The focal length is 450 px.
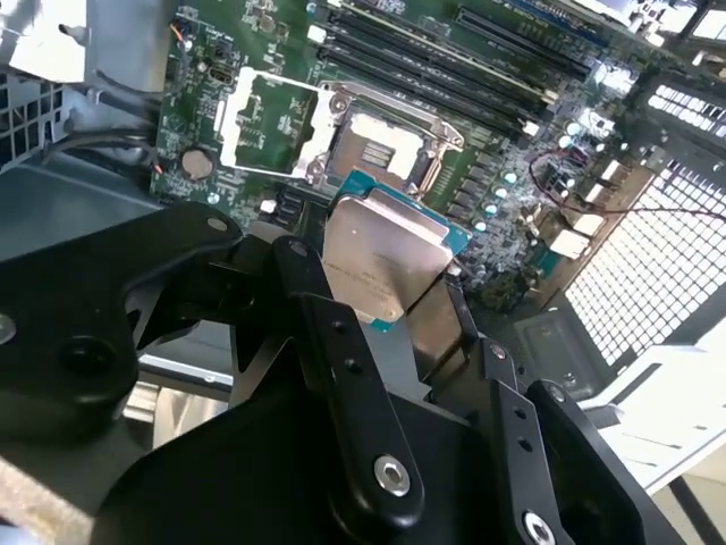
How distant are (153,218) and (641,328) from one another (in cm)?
26.8

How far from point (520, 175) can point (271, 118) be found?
0.176 metres

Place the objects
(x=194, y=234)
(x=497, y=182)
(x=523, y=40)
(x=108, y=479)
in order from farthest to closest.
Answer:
1. (x=497, y=182)
2. (x=523, y=40)
3. (x=194, y=234)
4. (x=108, y=479)

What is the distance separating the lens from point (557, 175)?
0.311m

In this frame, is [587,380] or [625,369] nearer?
[625,369]

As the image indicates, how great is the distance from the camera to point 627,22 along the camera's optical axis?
207 mm

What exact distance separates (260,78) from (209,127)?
0.049 metres

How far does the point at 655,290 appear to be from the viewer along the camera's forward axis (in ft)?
0.842

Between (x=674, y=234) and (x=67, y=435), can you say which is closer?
(x=67, y=435)

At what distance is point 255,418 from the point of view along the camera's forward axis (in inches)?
2.77

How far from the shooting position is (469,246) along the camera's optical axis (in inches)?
13.77

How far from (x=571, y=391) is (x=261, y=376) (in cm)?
23.4

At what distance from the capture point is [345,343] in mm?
83

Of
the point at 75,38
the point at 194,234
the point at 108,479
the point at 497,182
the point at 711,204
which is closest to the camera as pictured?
the point at 108,479

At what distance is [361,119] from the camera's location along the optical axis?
0.291m

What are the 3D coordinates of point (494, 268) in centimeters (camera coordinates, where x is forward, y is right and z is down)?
(36.2, 10.7, -0.3)

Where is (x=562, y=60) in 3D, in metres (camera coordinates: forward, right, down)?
(0.272, 0.122, -0.129)

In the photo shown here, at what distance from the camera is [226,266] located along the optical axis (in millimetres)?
100

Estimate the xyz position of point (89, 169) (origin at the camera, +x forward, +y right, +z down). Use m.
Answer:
(0.324, -0.199, -0.074)

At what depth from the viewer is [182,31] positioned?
258mm

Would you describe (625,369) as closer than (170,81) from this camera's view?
Yes

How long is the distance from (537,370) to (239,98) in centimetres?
25.2
